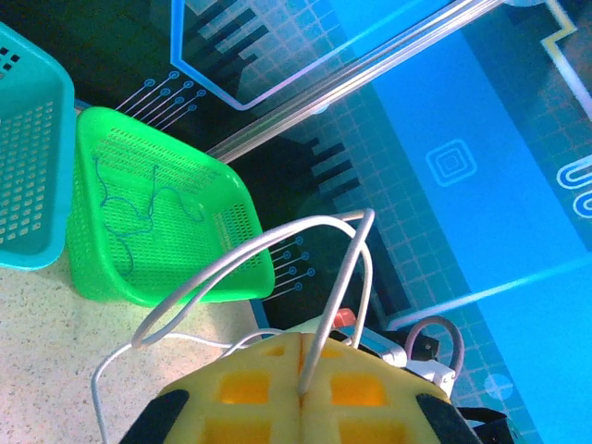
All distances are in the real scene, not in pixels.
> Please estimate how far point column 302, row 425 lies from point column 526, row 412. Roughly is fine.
0.73 m
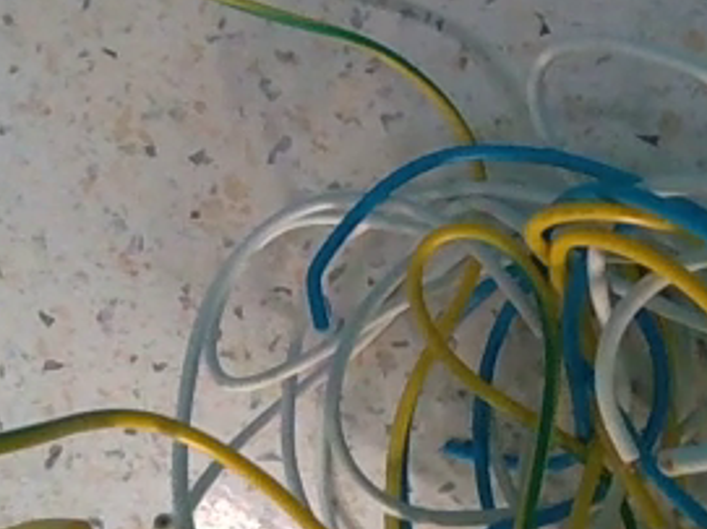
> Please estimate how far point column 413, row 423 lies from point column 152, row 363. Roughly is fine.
0.04 m
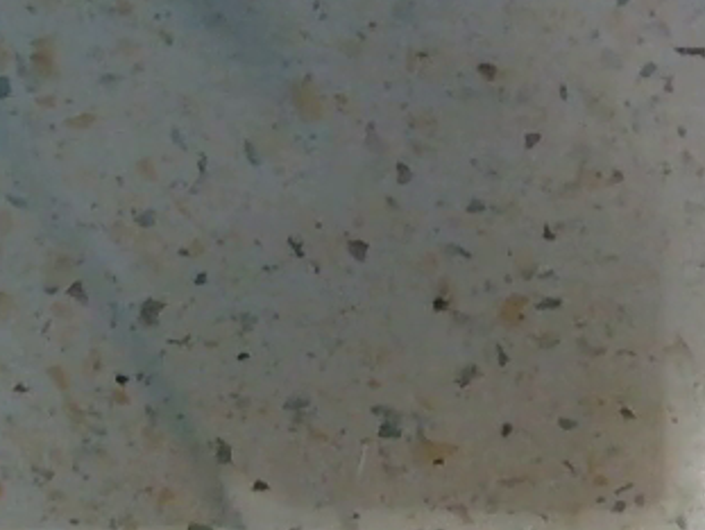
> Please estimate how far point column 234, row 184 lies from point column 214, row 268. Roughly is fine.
0.01 m
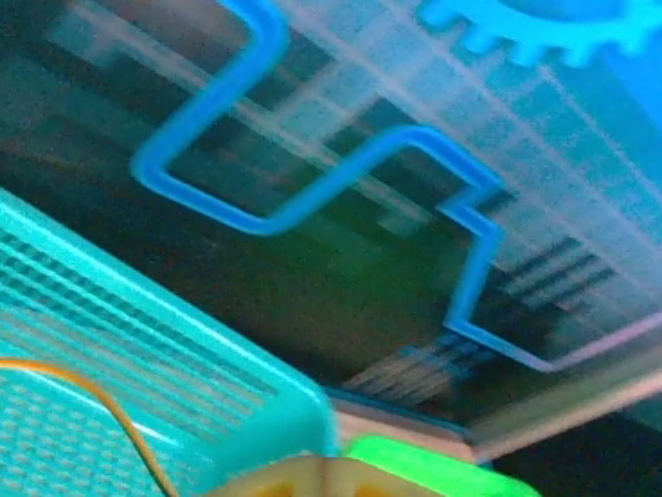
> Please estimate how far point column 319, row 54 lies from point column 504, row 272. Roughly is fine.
0.32 m
